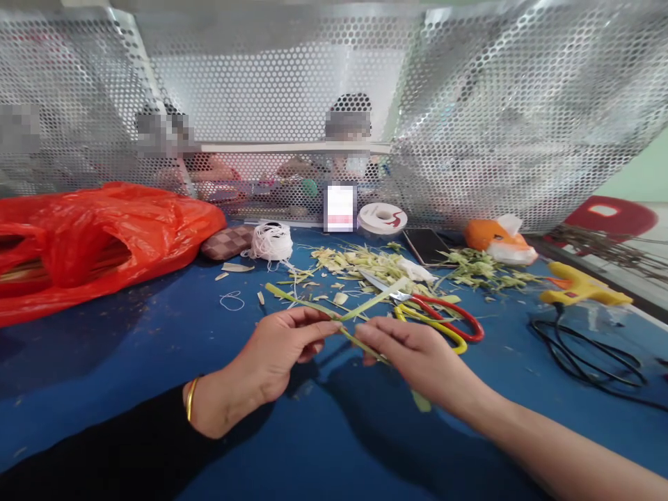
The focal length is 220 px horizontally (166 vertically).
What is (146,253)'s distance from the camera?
0.683 feet

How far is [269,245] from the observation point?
1.296 feet

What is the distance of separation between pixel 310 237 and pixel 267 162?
0.774m

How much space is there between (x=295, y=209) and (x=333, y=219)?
13.6 cm

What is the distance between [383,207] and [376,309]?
34.5 centimetres

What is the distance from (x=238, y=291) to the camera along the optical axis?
351 millimetres

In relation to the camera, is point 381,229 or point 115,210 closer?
point 115,210

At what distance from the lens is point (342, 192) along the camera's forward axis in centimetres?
57.6

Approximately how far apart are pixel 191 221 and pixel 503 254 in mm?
601

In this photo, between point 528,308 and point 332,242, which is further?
point 332,242

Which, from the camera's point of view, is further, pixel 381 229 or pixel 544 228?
pixel 544 228

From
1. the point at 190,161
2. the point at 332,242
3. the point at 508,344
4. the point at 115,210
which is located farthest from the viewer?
the point at 190,161

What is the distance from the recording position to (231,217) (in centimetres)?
61.6

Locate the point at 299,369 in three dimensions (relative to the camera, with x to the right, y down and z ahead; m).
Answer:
(-0.042, 0.189, 0.254)

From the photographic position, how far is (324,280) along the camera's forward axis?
404 mm

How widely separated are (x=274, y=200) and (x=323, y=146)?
0.604 metres

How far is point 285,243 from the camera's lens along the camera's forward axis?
42.0 centimetres

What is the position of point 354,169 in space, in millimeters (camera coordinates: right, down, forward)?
(90, -520, 1080)

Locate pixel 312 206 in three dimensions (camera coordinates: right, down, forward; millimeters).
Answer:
(-67, -171, 634)

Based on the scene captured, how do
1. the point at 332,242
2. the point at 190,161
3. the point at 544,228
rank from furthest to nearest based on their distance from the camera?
the point at 190,161 → the point at 544,228 → the point at 332,242

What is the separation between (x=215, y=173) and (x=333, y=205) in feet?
2.587

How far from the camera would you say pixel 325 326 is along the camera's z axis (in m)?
0.229

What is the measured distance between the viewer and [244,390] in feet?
0.542
